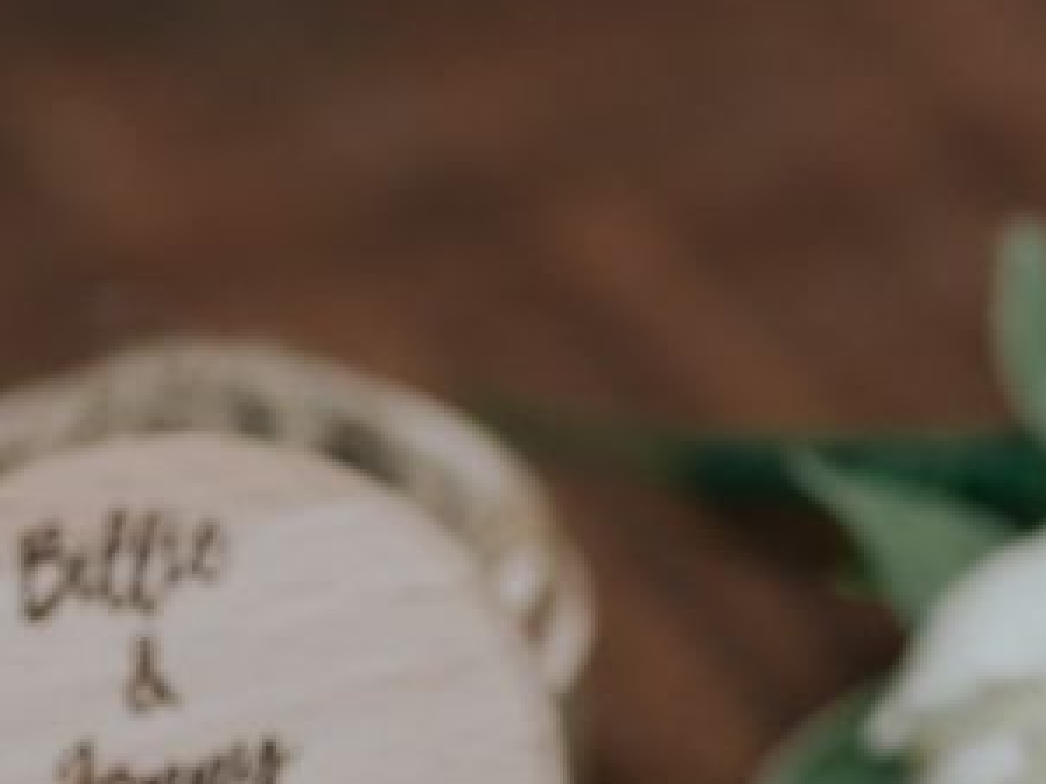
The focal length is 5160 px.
Q1. Please estimate how far the wooden ring box at (190, 782) lies from the green leaf at (1037, 323). In cm, please. A rough figure will do. Leave out the unit.
A1. 7

Q2. Could you estimate how far the wooden ring box at (190, 782) is from the camera? In cm, please. A rough figure will do. Leave out the unit.
A2. 31

